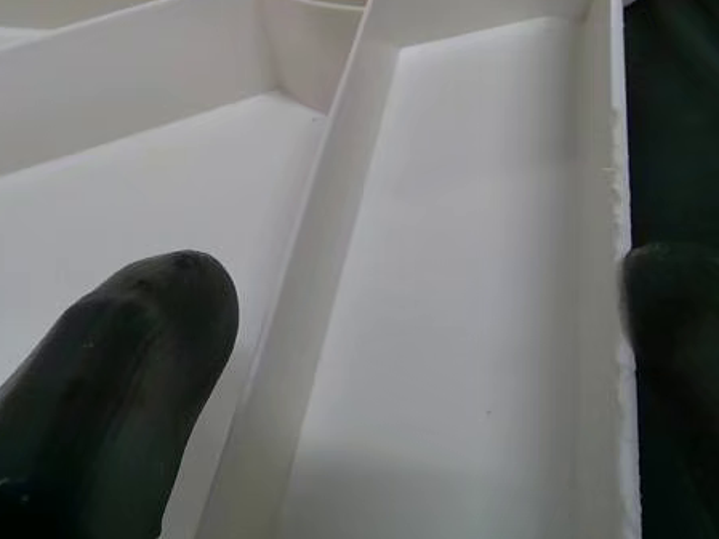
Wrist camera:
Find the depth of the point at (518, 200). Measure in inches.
It's 6 inches away.
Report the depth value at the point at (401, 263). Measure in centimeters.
16 centimeters or so.
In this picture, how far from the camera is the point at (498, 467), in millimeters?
About 125 millimeters from the camera.
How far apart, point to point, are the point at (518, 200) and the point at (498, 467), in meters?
0.07 meters or so.
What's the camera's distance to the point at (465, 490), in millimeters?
Approximately 125 millimeters.
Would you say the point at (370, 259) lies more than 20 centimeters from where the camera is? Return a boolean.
false
